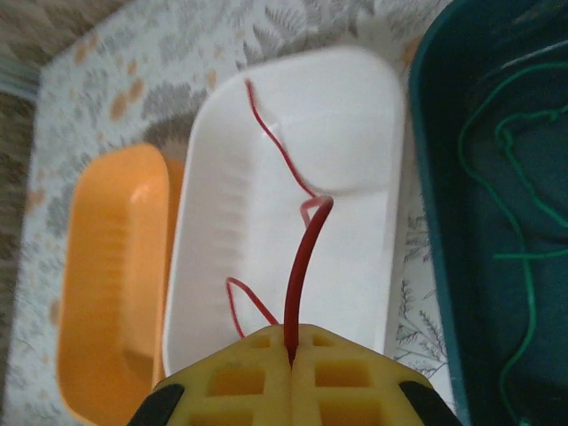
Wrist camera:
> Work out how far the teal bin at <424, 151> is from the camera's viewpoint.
Roughly 16.5 centimeters
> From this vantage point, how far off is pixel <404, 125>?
Roughly 17.3 centimeters
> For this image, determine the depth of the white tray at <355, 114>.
Roughly 25.4 centimeters
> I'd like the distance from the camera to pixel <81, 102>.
Roughly 52.9 centimeters
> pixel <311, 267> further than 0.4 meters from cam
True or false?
False
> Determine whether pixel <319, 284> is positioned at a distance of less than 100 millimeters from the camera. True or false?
False
